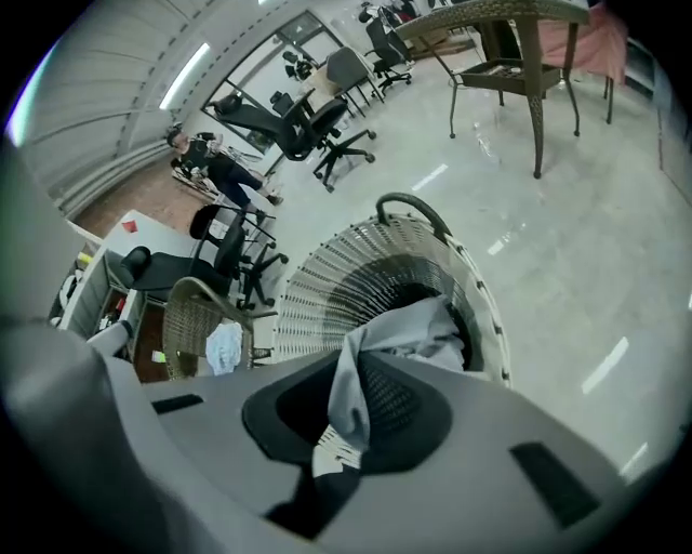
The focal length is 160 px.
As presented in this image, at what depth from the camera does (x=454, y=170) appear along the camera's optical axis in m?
0.629

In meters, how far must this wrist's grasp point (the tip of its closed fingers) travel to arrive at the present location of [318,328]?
0.338

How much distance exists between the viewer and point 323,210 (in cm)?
118.3

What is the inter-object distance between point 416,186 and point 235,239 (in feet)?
3.704

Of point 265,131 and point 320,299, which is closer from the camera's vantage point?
point 320,299

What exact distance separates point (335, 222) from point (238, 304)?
4.150 ft

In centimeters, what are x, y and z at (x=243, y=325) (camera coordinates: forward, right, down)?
(44.8, -33.8, 16.6)

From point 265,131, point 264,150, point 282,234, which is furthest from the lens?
point 264,150

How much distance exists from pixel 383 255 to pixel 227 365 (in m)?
0.603

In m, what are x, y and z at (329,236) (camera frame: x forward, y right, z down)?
(1.025, -0.138, -0.233)

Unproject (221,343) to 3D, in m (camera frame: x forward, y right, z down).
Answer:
(0.449, -0.447, 0.245)

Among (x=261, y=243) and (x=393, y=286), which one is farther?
(x=261, y=243)

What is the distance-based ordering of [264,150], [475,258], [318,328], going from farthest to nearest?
[264,150] → [475,258] → [318,328]

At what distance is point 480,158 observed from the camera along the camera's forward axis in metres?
0.554

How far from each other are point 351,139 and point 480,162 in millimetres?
1021

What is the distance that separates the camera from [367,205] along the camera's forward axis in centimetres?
91.1

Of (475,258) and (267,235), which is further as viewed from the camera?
(267,235)

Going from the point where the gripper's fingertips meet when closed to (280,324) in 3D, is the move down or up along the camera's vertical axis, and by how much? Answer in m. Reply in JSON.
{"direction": "down", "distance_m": 0.066}

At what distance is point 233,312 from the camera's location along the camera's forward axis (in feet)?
1.423

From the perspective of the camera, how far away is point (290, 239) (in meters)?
1.360

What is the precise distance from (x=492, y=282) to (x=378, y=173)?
892 mm

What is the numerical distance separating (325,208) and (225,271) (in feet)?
2.742

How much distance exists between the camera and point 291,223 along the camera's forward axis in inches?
57.68

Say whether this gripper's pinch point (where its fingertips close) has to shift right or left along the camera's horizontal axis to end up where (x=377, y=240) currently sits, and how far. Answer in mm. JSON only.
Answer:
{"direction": "right", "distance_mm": 63}

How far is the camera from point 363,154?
3.325 ft

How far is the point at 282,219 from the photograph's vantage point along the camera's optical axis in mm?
1654

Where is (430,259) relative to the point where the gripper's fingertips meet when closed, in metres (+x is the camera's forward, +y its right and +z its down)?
(0.199, 0.167, -0.080)
